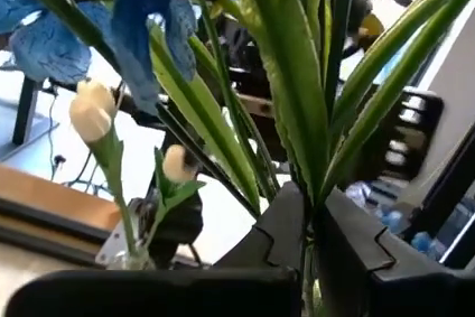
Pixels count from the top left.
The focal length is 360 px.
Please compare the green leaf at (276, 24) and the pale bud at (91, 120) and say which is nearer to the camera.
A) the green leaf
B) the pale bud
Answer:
A)
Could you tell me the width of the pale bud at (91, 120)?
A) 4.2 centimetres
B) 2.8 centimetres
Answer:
A)
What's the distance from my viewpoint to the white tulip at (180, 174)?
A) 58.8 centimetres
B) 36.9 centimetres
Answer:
B)
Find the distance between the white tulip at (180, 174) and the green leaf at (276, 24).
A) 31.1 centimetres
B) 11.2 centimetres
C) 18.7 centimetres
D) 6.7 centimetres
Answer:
A)
